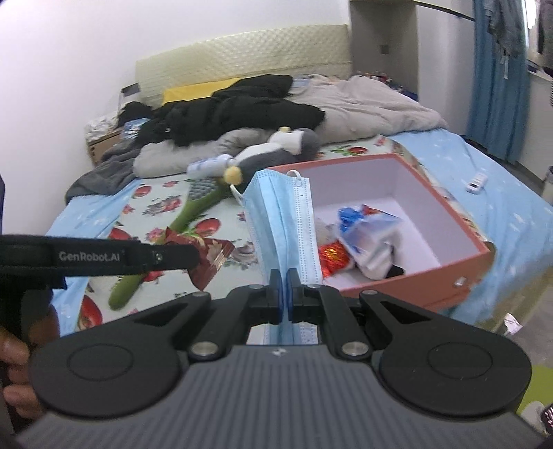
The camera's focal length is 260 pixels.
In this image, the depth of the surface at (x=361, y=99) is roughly 112 cm.
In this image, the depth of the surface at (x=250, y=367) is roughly 5 cm.
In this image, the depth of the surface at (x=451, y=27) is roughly 135 cm.
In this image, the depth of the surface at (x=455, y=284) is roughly 29 cm.
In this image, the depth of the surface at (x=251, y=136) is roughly 84 cm.
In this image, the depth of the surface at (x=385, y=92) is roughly 119 cm.
